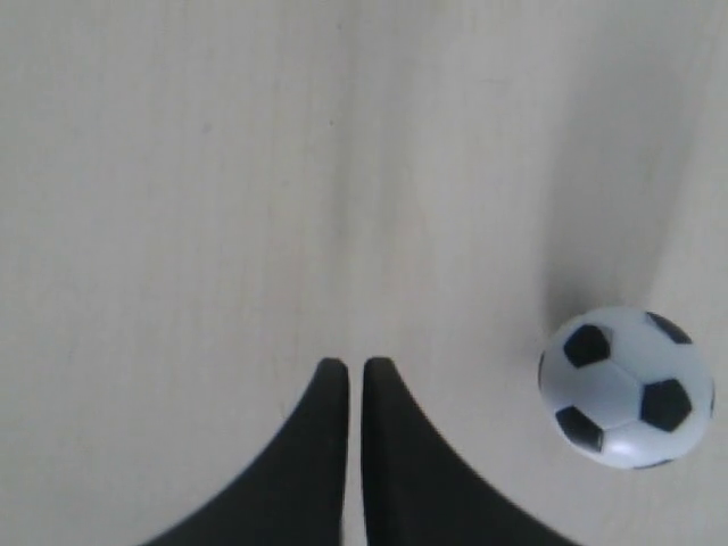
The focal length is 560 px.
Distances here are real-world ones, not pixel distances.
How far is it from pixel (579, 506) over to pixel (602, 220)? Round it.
I get 0.08 meters.
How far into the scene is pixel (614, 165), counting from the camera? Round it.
Somewhere near 0.14 meters.
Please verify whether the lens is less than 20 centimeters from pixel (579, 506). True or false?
true
